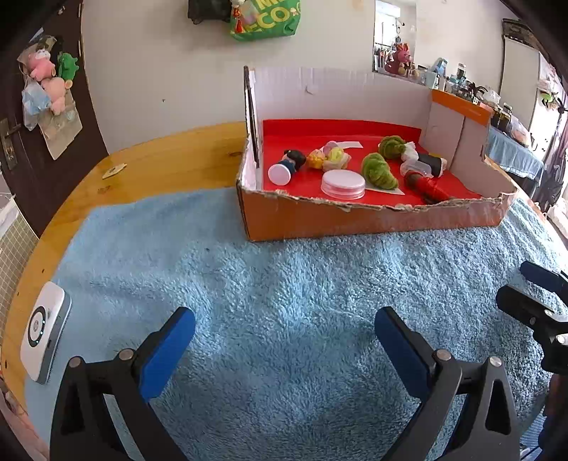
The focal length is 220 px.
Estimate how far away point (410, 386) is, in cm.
6.2
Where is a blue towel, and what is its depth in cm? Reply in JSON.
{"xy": [284, 370], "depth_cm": 9.8}
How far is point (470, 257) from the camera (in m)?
0.14
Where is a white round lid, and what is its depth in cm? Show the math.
Position in the image: (279, 175)
Opposite edges: (270, 166), (287, 183)
Apparent size = sqrt((287 - 270)^2 + (183 - 166)^2) = 24 px
Actual size: about 2.2 cm
Depth = focal length * actual size / apparent size = 220 * 2.2 / 24 = 20.2 cm
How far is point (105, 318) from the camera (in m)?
0.11
